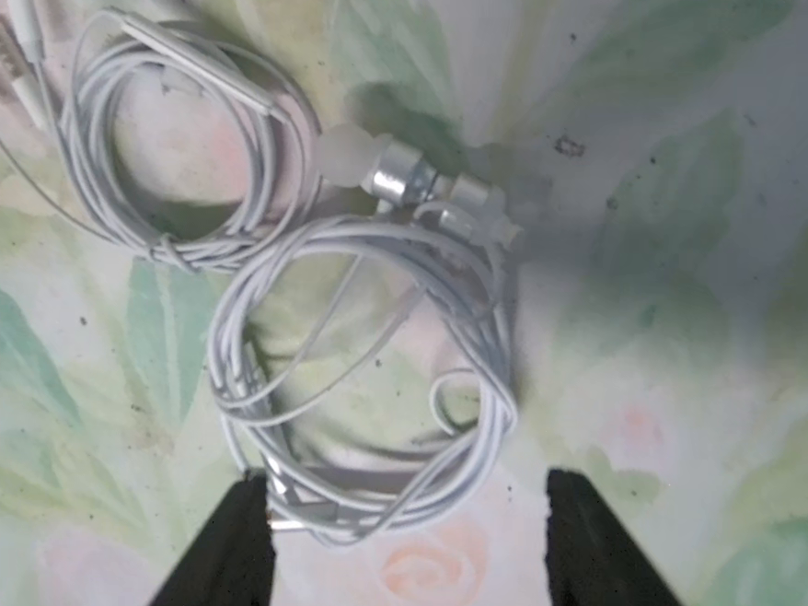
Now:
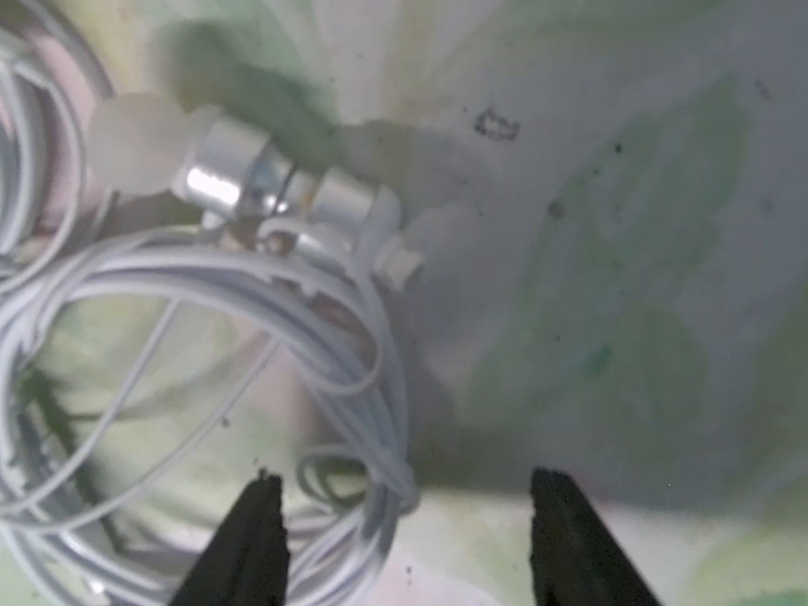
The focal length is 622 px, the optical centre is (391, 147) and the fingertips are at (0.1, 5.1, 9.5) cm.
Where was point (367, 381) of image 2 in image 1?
[482, 321]
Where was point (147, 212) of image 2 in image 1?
[339, 204]
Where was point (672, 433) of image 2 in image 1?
[706, 375]
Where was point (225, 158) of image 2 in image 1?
[397, 166]
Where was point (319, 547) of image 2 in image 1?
[437, 464]
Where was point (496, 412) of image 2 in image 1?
[575, 354]
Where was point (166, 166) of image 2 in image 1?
[362, 169]
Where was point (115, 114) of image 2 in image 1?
[330, 137]
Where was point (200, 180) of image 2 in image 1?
[381, 179]
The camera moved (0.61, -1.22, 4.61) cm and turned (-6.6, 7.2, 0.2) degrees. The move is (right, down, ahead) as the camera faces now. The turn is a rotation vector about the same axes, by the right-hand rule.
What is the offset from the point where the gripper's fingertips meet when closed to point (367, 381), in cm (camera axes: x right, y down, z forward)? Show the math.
In image 1: (482, 321)
Lens distortion: small
Corrected for the turn = (482, 321) rotated by (6.6, -7.2, -0.2) degrees = (402, 244)
Shift in y = 244 - 381 = -137 px
Pixels from centre = 244 - 147 = 97 px
Depth = (focal length * move down - pixels from centre * move ahead) / shift = (622 * (-1.22) - 97 * 4.61) / (-137) = (-758.84 - 447.17) / (-137) = -1206.01 / (-137) = 8.8 cm
Right of the camera ~ -0.3 cm
Down from the camera ~ 3.1 cm
Offset = (right, down, depth) - fingertips = (-0.3, 3.1, 8.8) - (0.1, 5.1, 9.5) = (-0.4, -2.0, -0.7) cm
Would the fingertips close on that exact spot? no
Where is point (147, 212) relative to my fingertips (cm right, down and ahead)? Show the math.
In image 1: (339, 204)
Lens distortion: small
Corrected for the turn = (339, 204) rotated by (6.6, -7.2, -0.2) degrees = (259, 133)
Shift in x = 259 - 147 = 112 px
Pixels from centre = 259 - 391 = -132 px
Depth = (focal length * move right - pixels from centre * move ahead) / shift = (622 * 0.61 - (-132) * 4.61) / 112 = (379.42 - (-608.52)) / 112 = 987.94 / 112 = 8.8 cm
Right of the camera = (x - centre x) * depth / focal length = (147 - 391) * 8.8 / 622 = -3.5 cm
Down from the camera = (y - centre y) * depth / focal length = (212 - 147) * 8.8 / 622 = 0.9 cm
Offset = (right, down, depth) - fingertips = (-3.5, 0.9, 8.8) - (0.1, 5.1, 9.5) = (-3.6, -4.2, -0.7) cm
Would the fingertips close on that exact spot? no
